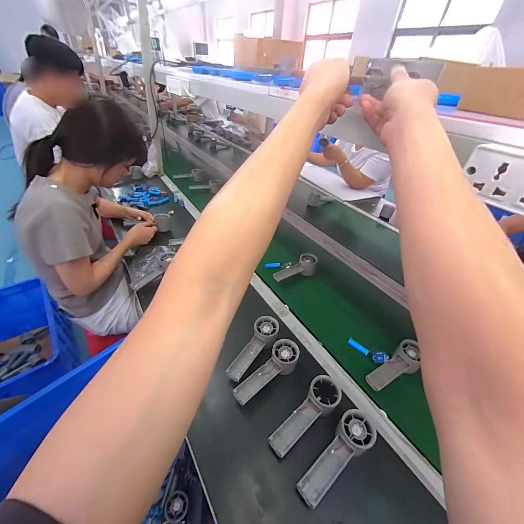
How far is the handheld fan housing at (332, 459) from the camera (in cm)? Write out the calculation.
Edges: (368, 420), (299, 494)
Real size ≈ 17.1 cm
Size in the image = √((368 - 299)² + (494 - 420)²) = 101 px
Focal length ≈ 240 px
Distance = focal length · real size / size in the image = 240 · 17.1 / 101 = 40.6 cm
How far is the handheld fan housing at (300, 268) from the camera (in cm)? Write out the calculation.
Edges: (273, 274), (316, 266)
Real size ≈ 14.4 cm
Size in the image = √((316 - 273)² + (274 - 266)²) = 44 px
Distance = focal length · real size / size in the image = 240 · 14.4 / 44 = 78.5 cm
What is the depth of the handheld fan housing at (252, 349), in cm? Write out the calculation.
Edges: (273, 317), (234, 382)
Real size ≈ 17.3 cm
Size in the image = √((273 - 234)² + (382 - 317)²) = 76 px
Distance = focal length · real size / size in the image = 240 · 17.3 / 76 = 54.6 cm
